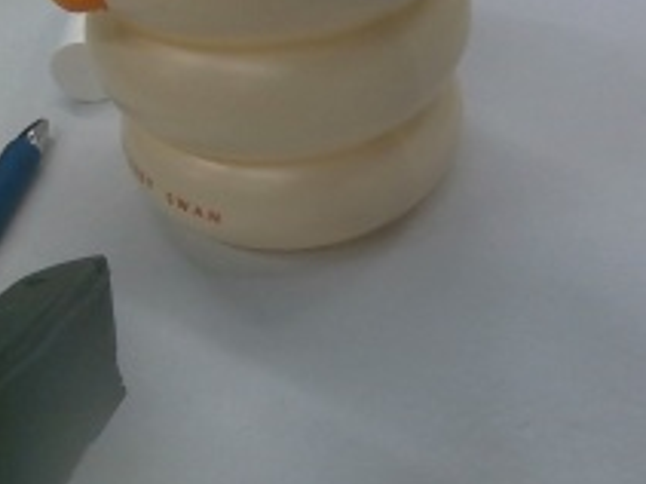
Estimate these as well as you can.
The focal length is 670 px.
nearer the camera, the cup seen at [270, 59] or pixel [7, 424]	pixel [7, 424]
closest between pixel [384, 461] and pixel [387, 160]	pixel [384, 461]
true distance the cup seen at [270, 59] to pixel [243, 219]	4.5 cm
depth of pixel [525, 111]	22.6 cm
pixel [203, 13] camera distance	13.2 cm
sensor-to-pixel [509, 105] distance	22.8 cm
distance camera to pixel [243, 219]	17.2 cm
